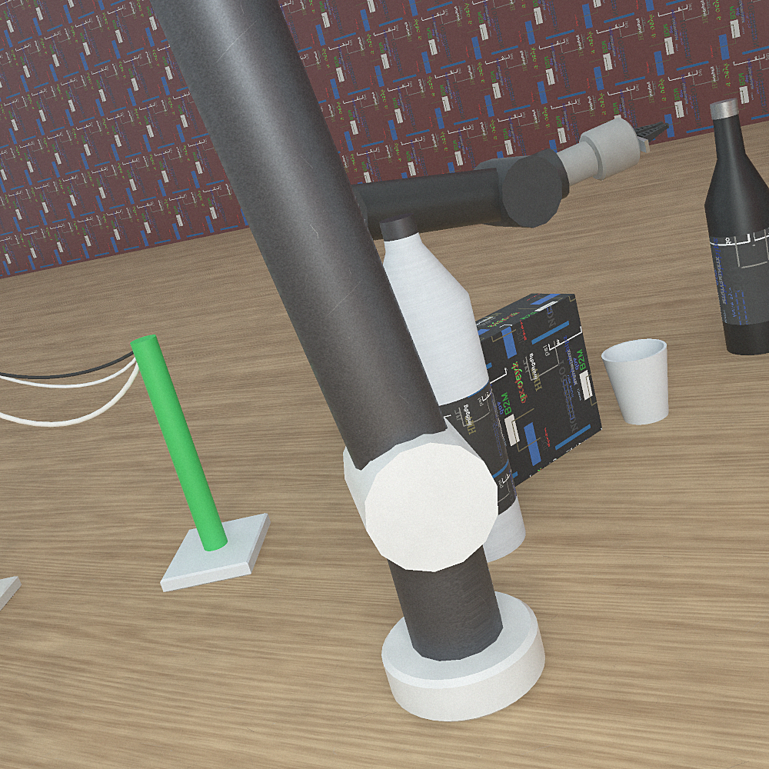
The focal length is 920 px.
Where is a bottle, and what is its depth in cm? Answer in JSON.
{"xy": [739, 236], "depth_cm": 107.7}
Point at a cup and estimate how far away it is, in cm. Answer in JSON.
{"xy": [639, 379], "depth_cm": 99.0}
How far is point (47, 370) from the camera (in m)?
2.220
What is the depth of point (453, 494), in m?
0.589
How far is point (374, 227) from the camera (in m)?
1.150
